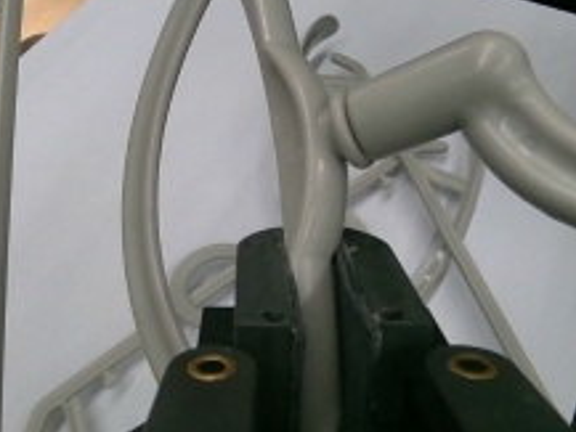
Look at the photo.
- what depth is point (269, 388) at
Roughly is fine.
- Maybe 0.08 m.
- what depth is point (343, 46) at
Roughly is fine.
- Maybe 0.51 m.
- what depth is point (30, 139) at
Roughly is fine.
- Maybe 0.44 m.
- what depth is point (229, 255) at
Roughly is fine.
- Maybe 0.39 m.
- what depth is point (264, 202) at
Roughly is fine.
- Maybe 0.41 m.
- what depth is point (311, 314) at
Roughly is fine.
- Maybe 0.09 m.
